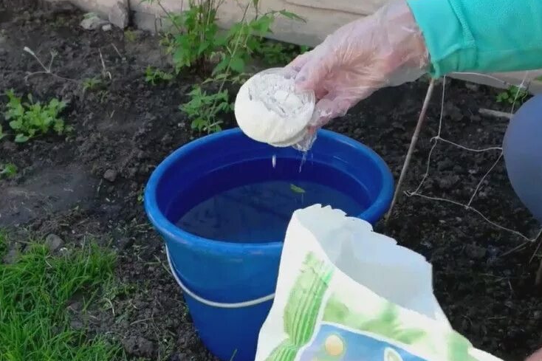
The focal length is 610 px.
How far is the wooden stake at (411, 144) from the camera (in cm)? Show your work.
Opposite edges: (434, 78), (386, 222)
Physical size ≈ 36.8 cm
Size in pixels = √((434 - 386)² + (222 - 78)²) = 152 px
Distance from the camera = focal length · physical size / size in pixels = 610 · 36.8 / 152 = 147.7 cm
